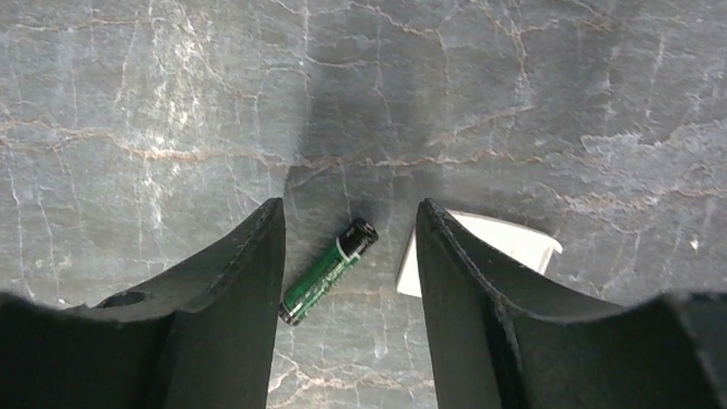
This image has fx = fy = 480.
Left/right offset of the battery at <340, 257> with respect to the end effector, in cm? 0.4 cm left
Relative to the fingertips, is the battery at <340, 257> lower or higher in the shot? lower
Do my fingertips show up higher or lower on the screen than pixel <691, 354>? higher
